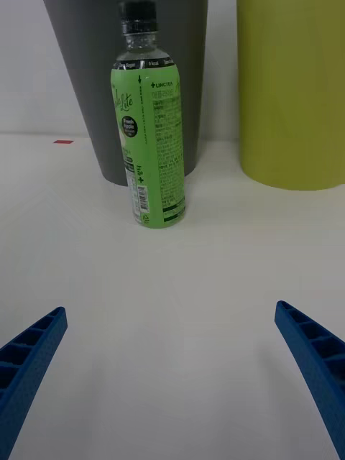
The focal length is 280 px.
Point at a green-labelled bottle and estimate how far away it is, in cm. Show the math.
Location: (150, 136)
Edges: (115, 117), (181, 110)
Apparent size = √((181 − 115)² + (117 − 110)²) = 66 px
Physical size ≈ 6.2 cm
Distance from the camera = focal length × physical size / apparent size = 280 × 6.2 / 66 = 26.3 cm
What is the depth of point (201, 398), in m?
0.176
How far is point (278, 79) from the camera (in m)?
0.304
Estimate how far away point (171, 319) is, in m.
0.226
